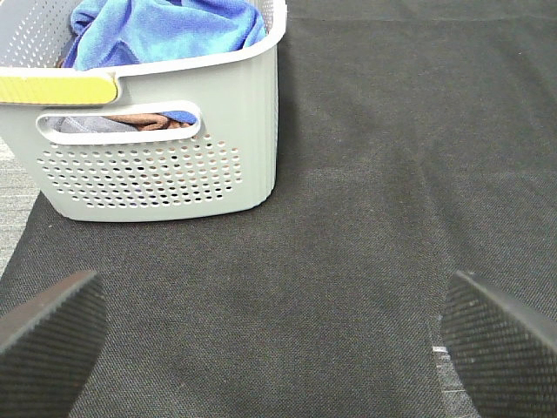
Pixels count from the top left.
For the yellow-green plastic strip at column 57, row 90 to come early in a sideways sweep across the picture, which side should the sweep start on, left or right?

left

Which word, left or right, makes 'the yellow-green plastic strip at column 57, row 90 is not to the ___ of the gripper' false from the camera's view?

left

